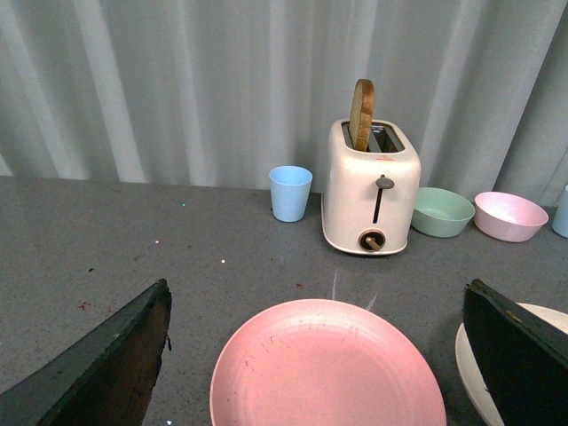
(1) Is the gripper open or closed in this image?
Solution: Open
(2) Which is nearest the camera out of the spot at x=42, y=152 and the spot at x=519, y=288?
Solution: spot at x=519, y=288
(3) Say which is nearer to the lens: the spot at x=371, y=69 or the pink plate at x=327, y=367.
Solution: pink plate at x=327, y=367
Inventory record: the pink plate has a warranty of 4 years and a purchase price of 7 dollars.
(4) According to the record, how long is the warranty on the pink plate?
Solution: The warranty on the pink plate is 4 years.
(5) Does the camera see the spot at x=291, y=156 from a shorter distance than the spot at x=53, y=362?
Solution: no
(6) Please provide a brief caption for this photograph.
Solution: A toy-like toaster, a blue cup, pastel bowls and a pink plate rest on a dark surface in front of a grey curtain.
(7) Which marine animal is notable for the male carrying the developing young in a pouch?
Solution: The seahorse
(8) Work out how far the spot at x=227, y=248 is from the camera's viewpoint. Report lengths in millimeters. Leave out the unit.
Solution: 579
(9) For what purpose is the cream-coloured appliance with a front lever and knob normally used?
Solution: Toasting bread
